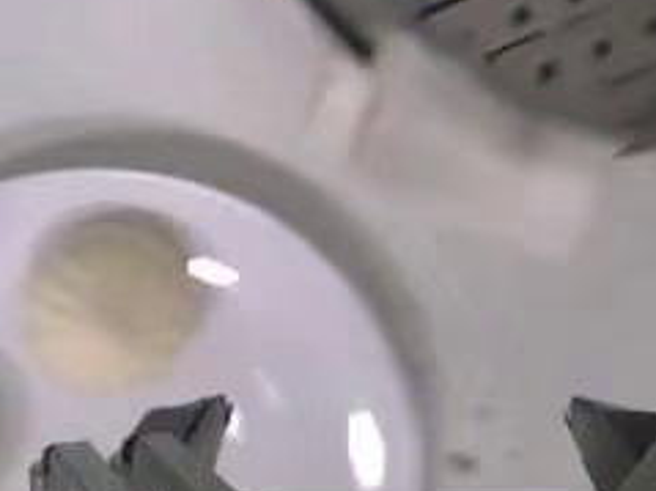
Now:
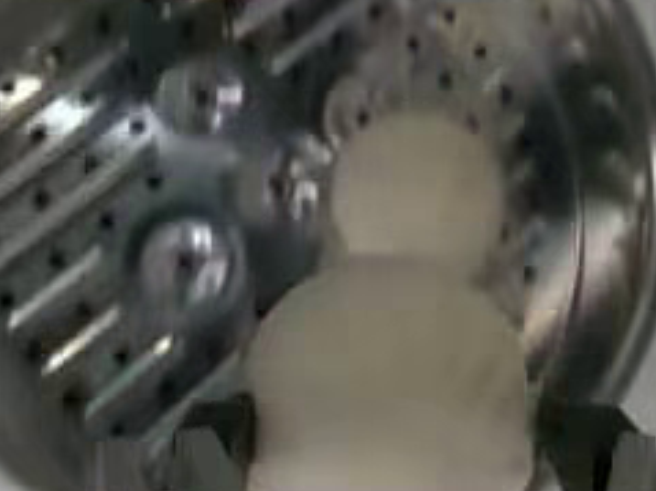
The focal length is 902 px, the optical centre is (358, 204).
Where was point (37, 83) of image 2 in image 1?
out of view
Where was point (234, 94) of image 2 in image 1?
out of view
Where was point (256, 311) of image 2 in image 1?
out of view
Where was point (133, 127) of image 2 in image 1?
out of view
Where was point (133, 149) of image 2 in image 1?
out of view
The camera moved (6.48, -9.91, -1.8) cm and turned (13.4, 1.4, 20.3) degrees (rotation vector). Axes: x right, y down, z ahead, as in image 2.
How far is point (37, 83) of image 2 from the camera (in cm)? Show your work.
Match in image 1: out of view, so can't triangulate
Estimated depth ~ 37.3 cm
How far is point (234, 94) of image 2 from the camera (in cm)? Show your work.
Match in image 1: out of view, so can't triangulate
Estimated depth ~ 39.1 cm
